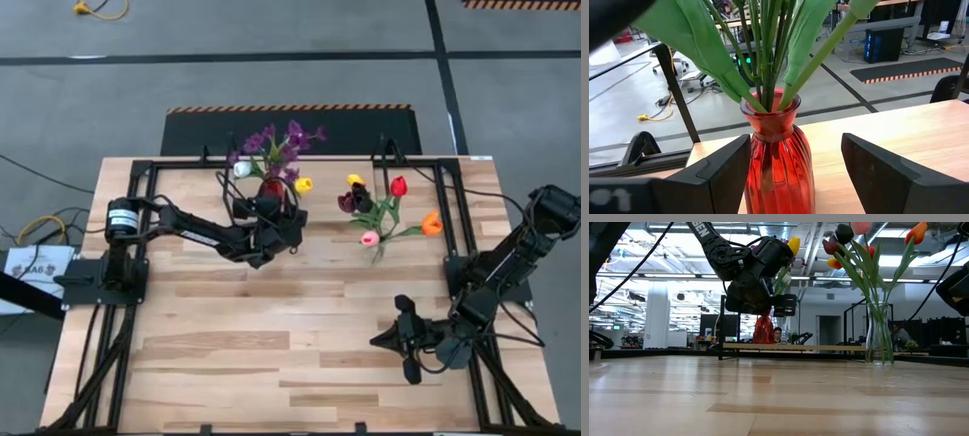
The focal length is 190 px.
side offset the red ribbed vase near <778, 160> (cm; positive means left): +1
